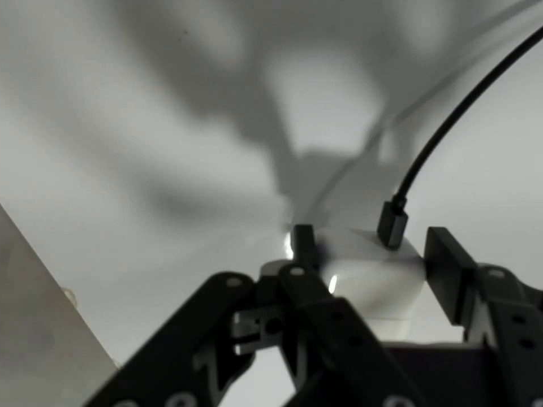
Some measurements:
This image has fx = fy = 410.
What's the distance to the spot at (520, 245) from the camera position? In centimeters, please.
20.4 cm.
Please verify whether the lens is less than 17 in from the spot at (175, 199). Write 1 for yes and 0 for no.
1
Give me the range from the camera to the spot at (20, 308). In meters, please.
0.235 m.
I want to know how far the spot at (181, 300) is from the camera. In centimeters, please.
22.2 cm.
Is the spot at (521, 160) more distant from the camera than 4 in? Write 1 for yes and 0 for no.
1
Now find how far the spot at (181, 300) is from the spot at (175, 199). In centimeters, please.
6.0 cm.
